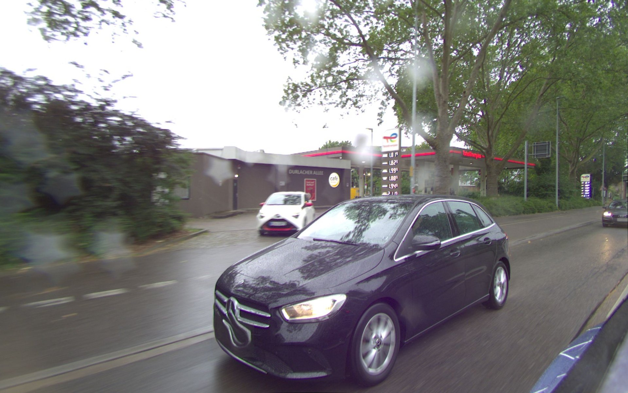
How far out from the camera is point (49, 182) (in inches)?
303

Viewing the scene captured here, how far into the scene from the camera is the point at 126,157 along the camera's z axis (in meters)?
8.49

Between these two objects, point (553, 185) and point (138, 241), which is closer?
point (138, 241)

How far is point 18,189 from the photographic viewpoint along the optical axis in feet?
22.8

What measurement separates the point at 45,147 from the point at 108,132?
4.19ft

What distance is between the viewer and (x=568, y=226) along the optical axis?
1473 centimetres

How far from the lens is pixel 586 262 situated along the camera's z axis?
733cm

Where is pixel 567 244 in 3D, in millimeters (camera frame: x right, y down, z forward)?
(8123, 1570, 10211)

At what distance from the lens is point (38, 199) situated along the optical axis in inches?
321

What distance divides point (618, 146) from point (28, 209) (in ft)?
238

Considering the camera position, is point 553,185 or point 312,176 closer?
point 312,176

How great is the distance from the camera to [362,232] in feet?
15.8

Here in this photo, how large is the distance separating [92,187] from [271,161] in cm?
1657

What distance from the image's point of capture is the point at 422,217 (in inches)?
148

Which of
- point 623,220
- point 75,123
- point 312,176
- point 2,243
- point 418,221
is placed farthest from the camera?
point 312,176

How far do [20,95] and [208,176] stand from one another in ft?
34.8

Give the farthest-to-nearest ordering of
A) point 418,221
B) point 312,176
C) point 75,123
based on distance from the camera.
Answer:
1. point 312,176
2. point 75,123
3. point 418,221

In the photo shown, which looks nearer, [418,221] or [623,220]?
[418,221]

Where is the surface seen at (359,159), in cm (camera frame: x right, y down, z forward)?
(565, -355, 3672)

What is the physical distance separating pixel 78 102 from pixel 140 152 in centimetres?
183

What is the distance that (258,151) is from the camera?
2580 cm

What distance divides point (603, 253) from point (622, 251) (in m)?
0.69

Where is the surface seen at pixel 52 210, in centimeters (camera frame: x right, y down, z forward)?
(-684, 45, 864)
